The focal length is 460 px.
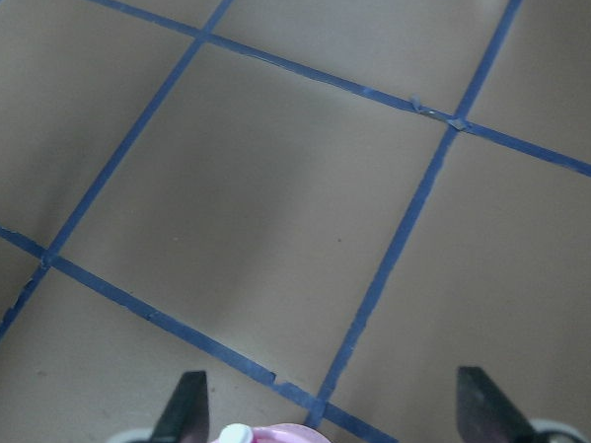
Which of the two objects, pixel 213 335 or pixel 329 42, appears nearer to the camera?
pixel 213 335

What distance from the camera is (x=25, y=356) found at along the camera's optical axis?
13.52 inches

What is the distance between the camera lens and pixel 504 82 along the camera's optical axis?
14.64 inches

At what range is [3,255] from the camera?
0.375 metres

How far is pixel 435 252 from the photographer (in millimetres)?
332

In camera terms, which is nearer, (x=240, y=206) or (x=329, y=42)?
(x=240, y=206)

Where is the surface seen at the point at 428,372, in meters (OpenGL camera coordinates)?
(0.088, -0.100, -0.305)

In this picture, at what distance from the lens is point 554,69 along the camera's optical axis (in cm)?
37.0

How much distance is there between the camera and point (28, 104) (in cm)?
42.6

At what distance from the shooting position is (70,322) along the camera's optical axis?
1.143ft

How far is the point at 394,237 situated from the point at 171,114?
21.9cm

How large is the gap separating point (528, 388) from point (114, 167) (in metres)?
0.353

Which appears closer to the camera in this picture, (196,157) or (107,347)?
(107,347)

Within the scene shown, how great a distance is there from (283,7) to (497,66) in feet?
0.653

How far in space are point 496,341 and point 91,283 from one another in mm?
299

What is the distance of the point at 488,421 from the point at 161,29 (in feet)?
1.423

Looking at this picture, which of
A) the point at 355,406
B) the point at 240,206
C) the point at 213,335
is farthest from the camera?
the point at 240,206

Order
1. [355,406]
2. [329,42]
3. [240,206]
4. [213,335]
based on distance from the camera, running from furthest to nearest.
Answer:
[329,42], [240,206], [213,335], [355,406]

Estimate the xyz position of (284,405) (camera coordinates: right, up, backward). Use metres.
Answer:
(-0.007, -0.123, -0.310)

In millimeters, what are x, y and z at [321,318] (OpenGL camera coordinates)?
(18, -69, -326)

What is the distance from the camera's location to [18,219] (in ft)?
1.262

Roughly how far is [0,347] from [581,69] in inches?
19.90

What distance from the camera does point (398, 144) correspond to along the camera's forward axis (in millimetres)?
365
